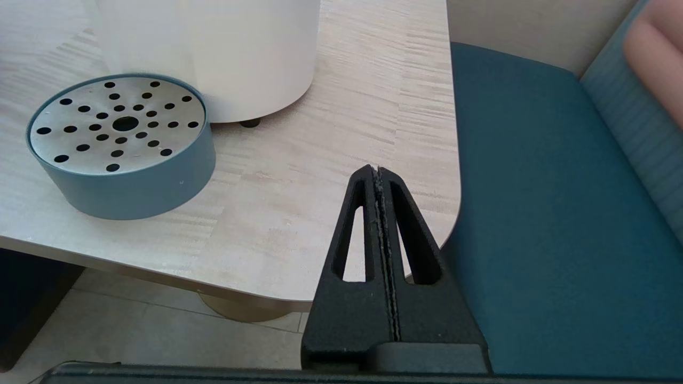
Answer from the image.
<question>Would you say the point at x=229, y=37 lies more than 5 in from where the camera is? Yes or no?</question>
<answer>Yes</answer>
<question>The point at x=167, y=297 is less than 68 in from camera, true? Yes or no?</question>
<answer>Yes</answer>
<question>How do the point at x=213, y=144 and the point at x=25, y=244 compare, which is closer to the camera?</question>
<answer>The point at x=25, y=244 is nearer.</answer>
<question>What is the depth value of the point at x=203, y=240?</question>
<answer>The depth is 10.4 in.</answer>
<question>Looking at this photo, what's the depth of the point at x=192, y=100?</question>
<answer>Around 11.4 in.</answer>
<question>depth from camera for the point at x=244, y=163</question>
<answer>The point at x=244, y=163 sits about 12.5 in away.</answer>
